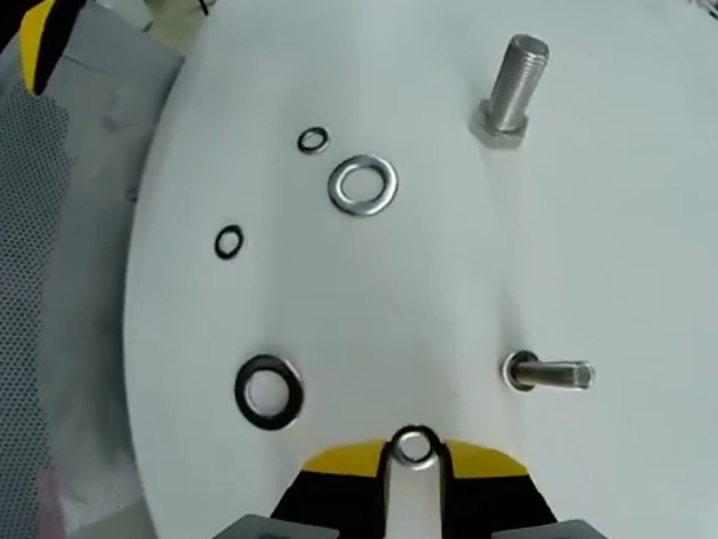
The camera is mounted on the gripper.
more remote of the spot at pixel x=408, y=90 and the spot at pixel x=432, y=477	spot at pixel x=408, y=90
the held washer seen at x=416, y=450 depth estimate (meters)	0.121
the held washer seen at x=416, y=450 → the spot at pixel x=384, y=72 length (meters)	0.215
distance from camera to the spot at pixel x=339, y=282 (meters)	0.160
